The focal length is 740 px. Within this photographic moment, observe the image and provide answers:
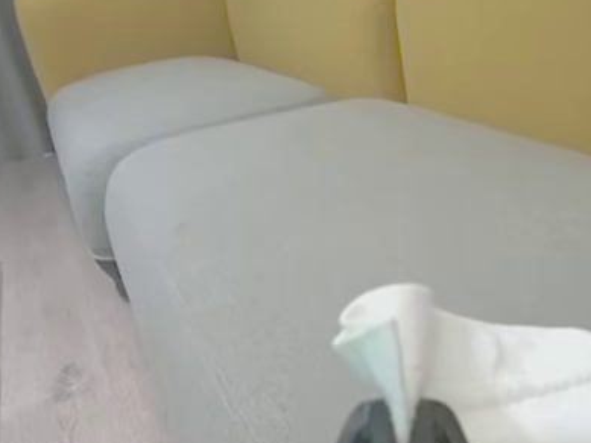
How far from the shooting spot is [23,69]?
3259mm

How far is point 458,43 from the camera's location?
1.26m

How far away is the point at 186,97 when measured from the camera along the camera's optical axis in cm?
177.1

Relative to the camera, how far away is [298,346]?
0.55 metres

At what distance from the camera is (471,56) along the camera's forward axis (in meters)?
1.22

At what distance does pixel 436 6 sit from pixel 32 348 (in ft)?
3.25

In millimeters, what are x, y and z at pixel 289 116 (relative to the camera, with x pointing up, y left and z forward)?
(171, 7, 1303)

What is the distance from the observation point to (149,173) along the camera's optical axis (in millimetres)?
1178

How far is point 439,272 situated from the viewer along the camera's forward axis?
23.44 inches

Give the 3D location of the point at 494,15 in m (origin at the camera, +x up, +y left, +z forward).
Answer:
(0.303, -0.296, 1.143)

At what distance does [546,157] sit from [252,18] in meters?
1.56

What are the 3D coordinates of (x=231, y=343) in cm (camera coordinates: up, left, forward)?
(-9.9, 5.2, 60.5)

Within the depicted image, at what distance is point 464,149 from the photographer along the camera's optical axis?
950 mm

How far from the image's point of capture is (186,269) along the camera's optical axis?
78.7cm
